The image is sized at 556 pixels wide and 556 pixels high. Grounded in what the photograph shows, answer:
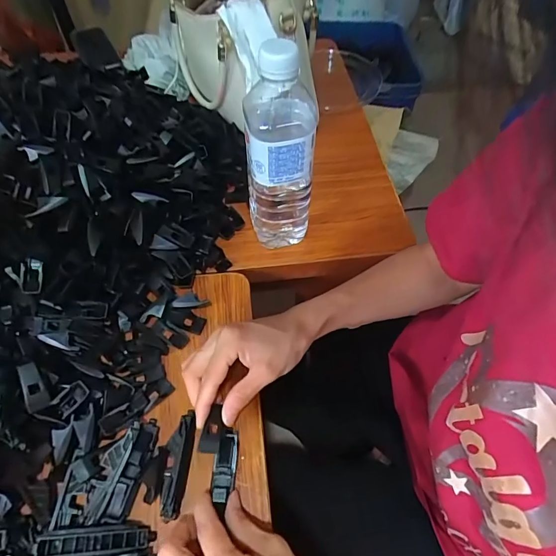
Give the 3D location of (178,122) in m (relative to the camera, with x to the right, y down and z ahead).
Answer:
(-0.129, -0.201, 0.512)

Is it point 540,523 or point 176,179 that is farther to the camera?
point 176,179

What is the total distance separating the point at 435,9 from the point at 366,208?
1.670 m

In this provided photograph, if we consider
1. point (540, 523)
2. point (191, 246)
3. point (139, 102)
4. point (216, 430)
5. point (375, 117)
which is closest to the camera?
point (540, 523)

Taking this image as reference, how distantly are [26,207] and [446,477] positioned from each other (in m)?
0.451

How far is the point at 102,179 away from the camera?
0.417 m

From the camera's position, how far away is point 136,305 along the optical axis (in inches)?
15.92

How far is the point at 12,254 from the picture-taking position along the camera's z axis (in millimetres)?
387

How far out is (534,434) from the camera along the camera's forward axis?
0.249 metres

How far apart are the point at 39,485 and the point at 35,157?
30.1 centimetres

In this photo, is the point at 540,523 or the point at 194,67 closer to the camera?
the point at 540,523

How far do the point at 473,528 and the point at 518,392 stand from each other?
0.458 ft

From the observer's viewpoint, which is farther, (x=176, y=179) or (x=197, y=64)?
(x=197, y=64)

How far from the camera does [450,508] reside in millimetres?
329

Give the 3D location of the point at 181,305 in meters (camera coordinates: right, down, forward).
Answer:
(-0.099, 0.028, 0.406)

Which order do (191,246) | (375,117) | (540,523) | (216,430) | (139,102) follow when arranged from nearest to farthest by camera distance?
(540,523)
(216,430)
(191,246)
(139,102)
(375,117)

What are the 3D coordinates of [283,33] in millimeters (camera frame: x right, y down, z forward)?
(6, -266, 430)

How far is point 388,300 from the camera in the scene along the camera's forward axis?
396mm

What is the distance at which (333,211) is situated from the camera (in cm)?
49.7

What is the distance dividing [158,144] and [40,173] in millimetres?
129

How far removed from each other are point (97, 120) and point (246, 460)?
0.389 metres

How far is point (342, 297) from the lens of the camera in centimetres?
38.1

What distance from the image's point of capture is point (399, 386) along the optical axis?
453mm
